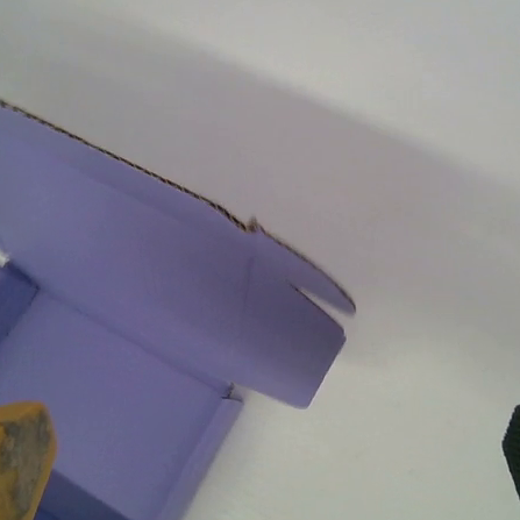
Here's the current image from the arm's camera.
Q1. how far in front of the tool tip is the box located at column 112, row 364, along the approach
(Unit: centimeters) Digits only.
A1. 14.5

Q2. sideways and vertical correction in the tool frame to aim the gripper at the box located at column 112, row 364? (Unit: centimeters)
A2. 9.8 left; 10.2 down

